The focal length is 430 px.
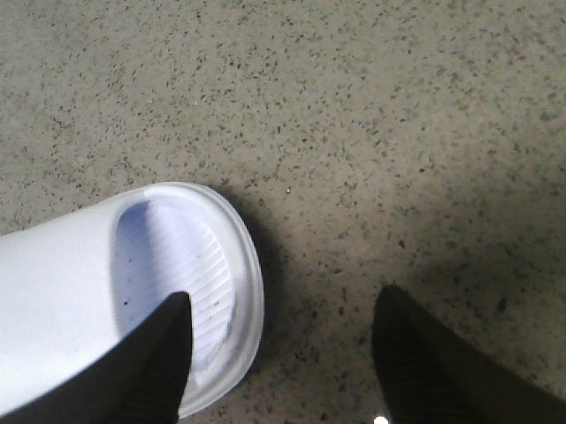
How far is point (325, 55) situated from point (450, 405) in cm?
17.2

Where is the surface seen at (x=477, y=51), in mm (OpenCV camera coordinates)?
(77, -61, 177)

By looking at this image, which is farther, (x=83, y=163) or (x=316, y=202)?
(x=83, y=163)

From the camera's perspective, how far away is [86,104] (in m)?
0.267

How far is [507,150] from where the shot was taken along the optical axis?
159 mm

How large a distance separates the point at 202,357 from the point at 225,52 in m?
0.160

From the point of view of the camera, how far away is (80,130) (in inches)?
10.27

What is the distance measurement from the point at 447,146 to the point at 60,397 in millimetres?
149

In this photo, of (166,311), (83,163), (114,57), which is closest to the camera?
(166,311)

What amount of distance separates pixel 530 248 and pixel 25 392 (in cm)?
17.5

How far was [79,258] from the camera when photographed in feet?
0.538

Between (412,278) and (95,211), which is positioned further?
(95,211)

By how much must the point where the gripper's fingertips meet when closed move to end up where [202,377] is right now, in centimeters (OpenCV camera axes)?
(-2.9, 2.7, 3.0)

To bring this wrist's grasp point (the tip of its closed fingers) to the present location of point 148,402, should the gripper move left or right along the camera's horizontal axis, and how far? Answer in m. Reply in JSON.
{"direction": "left", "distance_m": 0.026}

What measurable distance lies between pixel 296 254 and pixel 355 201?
32 mm

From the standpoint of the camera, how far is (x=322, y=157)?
0.617ft

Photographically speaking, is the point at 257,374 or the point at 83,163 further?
the point at 83,163

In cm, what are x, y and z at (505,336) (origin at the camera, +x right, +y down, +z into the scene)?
(6.9, 4.2, 13.8)

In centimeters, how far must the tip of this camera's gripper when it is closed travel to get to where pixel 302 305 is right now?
5.2

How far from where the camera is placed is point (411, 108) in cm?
18.0

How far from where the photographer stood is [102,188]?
0.235 m

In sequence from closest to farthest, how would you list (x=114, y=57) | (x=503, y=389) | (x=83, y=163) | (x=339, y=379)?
(x=503, y=389) → (x=339, y=379) → (x=83, y=163) → (x=114, y=57)

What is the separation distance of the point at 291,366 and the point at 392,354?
0.226 ft

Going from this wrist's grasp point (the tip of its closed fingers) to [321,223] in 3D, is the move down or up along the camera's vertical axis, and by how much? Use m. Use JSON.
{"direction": "up", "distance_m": 0.023}

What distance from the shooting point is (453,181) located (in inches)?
6.38

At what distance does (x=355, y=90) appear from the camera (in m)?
0.194

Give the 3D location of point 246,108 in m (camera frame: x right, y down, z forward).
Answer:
(-0.020, -0.047, 0.216)
